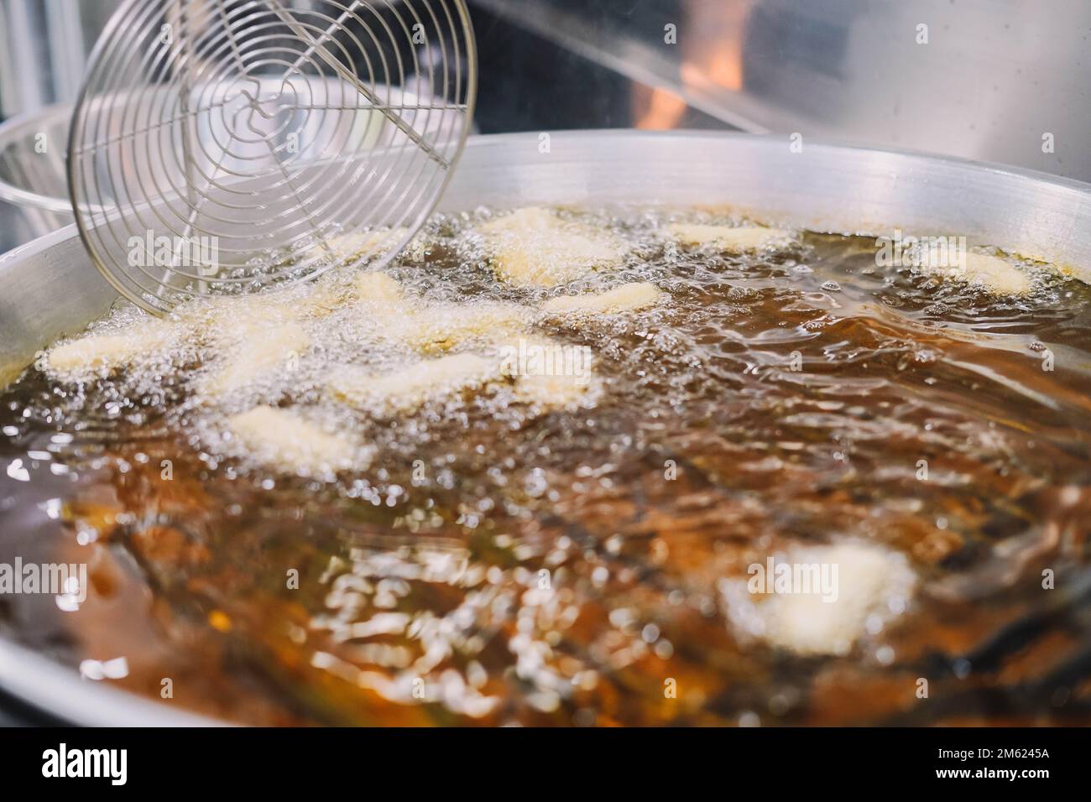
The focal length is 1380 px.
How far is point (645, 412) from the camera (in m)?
0.555
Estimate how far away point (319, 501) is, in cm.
50.8
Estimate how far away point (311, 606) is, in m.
0.465
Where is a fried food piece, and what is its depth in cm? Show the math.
Location: (826, 597)
Endpoints: (737, 621), (913, 575)
Size in pixels = √((913 - 737)² + (621 - 575)²) = 182 px
Physical size ≈ 6.0 cm
Distance = focal length · physical size / size in pixels = 1380 · 6.0 / 182 = 45.5 cm
